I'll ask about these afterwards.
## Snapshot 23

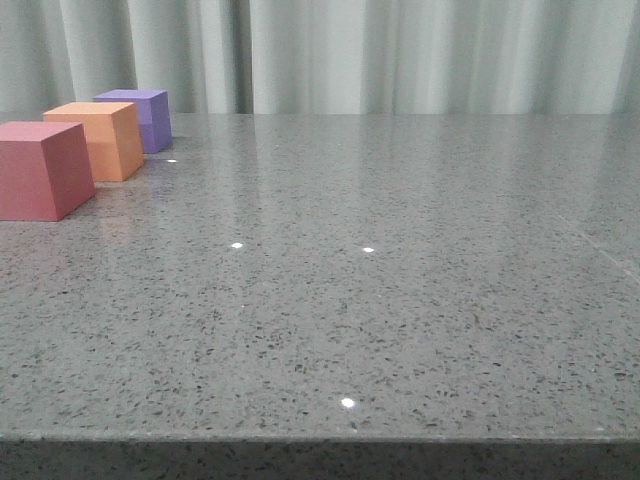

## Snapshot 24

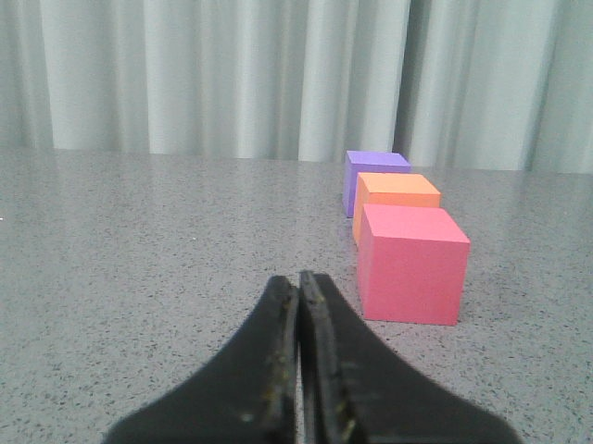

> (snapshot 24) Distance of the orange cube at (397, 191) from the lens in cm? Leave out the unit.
36.9
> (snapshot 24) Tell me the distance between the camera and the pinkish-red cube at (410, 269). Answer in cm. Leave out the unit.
28.7
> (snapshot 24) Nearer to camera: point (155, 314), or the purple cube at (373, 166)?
point (155, 314)
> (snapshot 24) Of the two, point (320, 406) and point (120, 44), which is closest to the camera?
point (320, 406)
